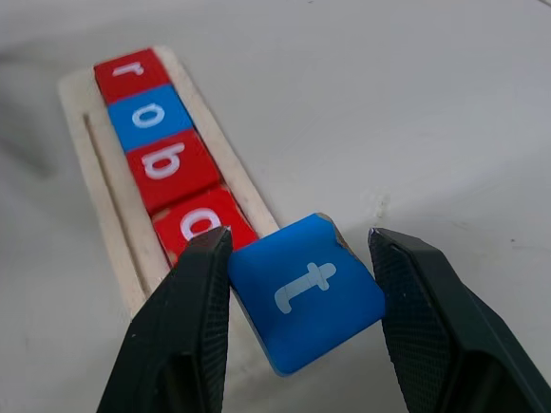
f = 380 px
how far is the spot at pixel (279, 404) from the spot at pixel (89, 168) in real life
Tell me briefly.
Answer: Roughly 12.3 centimetres in a straight line.
How far does the camera sit from the spot at pixel (70, 368)? Tell me briefly.
Answer: It's about 12.0 centimetres away.
Distance of the spot at pixel (190, 249) from camera < 3.6 centimetres?
Answer: no
Estimate depth: the spot at pixel (89, 168). Tell me briefly.
Answer: Its depth is about 15.9 centimetres.
